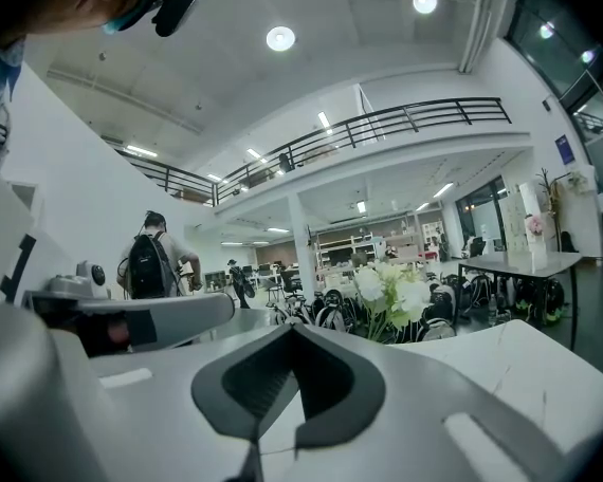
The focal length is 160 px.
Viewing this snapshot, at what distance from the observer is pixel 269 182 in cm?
320.9

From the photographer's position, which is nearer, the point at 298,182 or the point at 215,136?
the point at 298,182

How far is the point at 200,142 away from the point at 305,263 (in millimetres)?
5002

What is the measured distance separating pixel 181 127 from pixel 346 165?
197.01 inches

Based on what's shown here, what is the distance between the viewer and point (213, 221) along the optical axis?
13.401 feet

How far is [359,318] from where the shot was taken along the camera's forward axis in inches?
73.02

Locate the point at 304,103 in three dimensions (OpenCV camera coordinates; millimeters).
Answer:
(84, -3416, 3251)

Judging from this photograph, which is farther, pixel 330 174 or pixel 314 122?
pixel 314 122

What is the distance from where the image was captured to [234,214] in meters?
3.734

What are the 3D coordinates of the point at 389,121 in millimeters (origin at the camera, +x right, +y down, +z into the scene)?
(1747, -2374, 2508)

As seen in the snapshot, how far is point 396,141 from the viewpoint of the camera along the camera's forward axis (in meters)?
2.194

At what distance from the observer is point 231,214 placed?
12.438ft

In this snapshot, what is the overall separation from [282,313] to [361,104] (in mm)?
5411

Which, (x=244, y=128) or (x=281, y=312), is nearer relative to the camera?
(x=281, y=312)

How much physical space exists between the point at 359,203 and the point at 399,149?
73.76 inches

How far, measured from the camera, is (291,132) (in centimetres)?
502.9

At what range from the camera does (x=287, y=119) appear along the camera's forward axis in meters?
4.470
